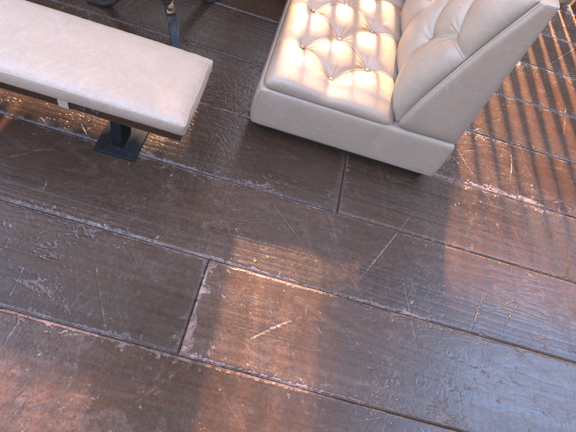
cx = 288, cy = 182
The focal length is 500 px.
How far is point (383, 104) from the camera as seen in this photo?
5.94ft

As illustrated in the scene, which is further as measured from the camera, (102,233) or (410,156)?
(410,156)

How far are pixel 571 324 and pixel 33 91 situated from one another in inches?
77.9

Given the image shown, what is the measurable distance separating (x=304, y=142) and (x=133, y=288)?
876 millimetres

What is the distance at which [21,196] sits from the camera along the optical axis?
5.31 feet

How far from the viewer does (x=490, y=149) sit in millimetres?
2237

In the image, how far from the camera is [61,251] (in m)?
1.55

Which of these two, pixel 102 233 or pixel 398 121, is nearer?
pixel 102 233

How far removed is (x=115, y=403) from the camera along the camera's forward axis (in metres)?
1.35

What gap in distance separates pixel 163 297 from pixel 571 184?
1824 mm

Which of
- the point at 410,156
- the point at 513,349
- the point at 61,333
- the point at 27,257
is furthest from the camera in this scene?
the point at 410,156

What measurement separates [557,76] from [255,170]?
1.83 meters

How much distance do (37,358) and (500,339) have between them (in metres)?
1.46

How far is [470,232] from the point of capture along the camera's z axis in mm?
1950

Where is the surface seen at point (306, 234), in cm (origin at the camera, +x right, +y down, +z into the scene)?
(7, 19, 178)

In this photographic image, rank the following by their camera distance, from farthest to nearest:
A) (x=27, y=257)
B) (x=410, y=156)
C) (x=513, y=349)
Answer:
(x=410, y=156), (x=513, y=349), (x=27, y=257)

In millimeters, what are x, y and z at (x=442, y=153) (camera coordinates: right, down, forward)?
(583, -108, 1871)

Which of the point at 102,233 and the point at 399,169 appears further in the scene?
the point at 399,169

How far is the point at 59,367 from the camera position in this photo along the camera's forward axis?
4.48 ft

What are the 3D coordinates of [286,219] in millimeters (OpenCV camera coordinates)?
(-5, 132, 1795)

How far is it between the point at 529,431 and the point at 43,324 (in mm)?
1506

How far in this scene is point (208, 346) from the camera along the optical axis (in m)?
1.49

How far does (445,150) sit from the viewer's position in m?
1.85
